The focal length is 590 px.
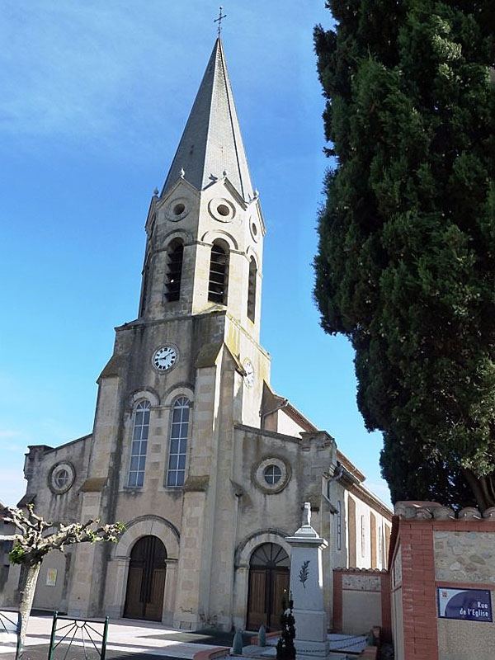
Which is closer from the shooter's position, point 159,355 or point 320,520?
point 320,520

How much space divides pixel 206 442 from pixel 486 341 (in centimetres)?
1251

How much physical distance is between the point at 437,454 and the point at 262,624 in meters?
10.8

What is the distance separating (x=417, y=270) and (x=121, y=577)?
637 inches

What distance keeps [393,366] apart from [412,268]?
7.10 feet

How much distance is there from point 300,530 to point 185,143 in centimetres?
2078

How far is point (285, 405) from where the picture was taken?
2630cm

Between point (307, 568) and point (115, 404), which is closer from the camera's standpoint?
point (307, 568)

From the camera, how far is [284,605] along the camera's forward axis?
13891mm

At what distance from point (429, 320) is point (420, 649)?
17.2ft

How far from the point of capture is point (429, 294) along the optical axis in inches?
403

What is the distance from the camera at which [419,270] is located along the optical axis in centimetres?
1020

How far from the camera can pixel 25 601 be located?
10.5 m

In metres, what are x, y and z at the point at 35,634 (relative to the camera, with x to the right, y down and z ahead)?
(-5.70, 8.19, 15.86)

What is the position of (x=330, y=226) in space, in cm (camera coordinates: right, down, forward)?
(184, -230, 1309)

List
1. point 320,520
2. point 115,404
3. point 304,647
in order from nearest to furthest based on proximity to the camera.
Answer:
point 304,647
point 320,520
point 115,404

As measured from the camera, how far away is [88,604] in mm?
20344

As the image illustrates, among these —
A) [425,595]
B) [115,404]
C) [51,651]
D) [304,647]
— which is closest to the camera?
[425,595]

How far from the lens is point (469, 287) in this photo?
1002 centimetres

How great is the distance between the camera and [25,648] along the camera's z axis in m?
13.3

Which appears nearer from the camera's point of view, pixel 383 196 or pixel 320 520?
pixel 383 196

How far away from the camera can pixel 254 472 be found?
21016 mm

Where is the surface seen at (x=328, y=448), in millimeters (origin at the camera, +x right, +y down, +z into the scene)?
(2818, 4106, 20406)
